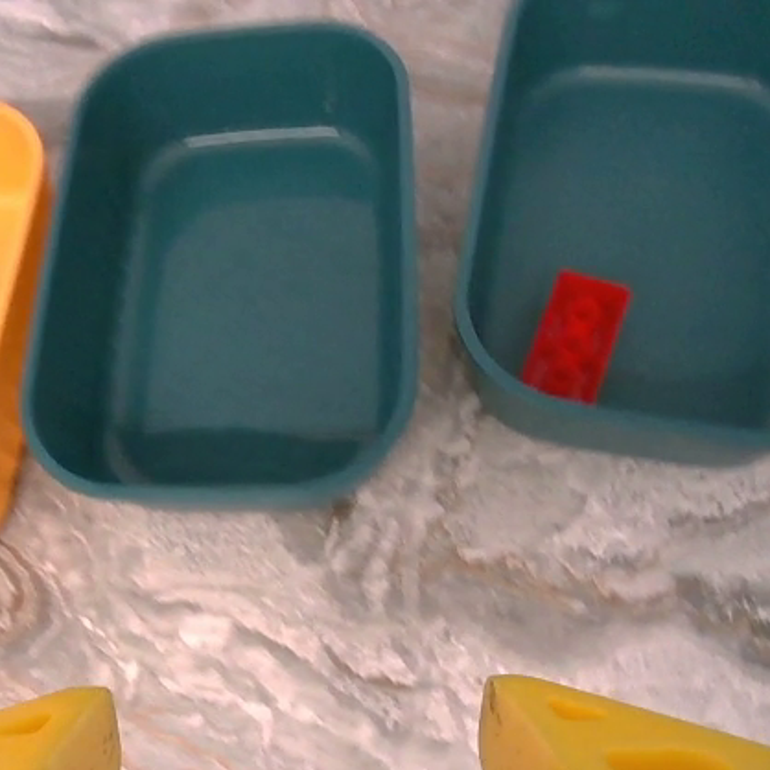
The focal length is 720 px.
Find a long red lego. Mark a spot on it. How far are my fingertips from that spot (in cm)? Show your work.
Where the fingertips would meet: pixel (298, 715), depth ≈ 9.3 cm
Long red lego: pixel (575, 339), depth ≈ 31.8 cm
Ahead = object depth - fingertip depth = 31.8 - 9.3 = 22.5 cm
Right of the fingertips ≈ 12.6 cm
Down from the fingertips ≈ -8.1 cm
Straight-line distance = sqrt(ahead^2 + right^2 + down^2) = sqrt(22.5^2 + 12.6^2 + (-8.1)^2) = 27.0 cm
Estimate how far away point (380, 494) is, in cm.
33.1
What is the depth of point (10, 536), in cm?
35.0
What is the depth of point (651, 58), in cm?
37.4
